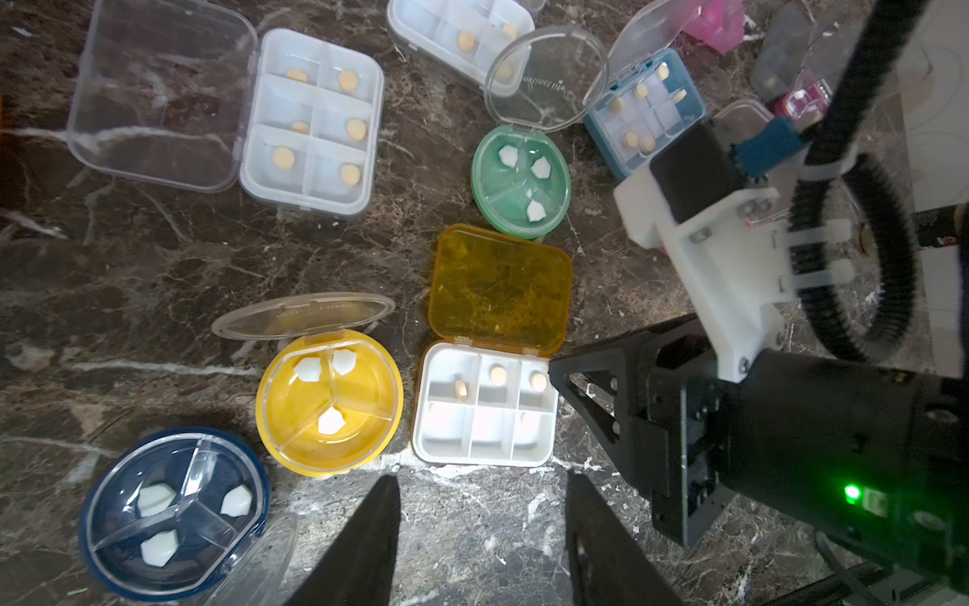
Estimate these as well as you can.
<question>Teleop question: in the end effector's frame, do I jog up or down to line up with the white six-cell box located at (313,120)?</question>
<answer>Up.</answer>
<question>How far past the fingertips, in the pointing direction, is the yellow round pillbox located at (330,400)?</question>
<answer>Approximately 89 millimetres.</answer>
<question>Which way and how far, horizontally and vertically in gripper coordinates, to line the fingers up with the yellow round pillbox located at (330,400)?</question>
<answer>Left by 86 millimetres, down by 47 millimetres.</answer>
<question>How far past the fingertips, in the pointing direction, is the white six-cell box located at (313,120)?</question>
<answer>Approximately 163 millimetres.</answer>
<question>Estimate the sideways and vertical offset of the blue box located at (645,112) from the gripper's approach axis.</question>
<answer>Right by 140 millimetres, up by 93 millimetres.</answer>
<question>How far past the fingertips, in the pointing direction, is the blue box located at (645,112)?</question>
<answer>Approximately 260 millimetres.</answer>
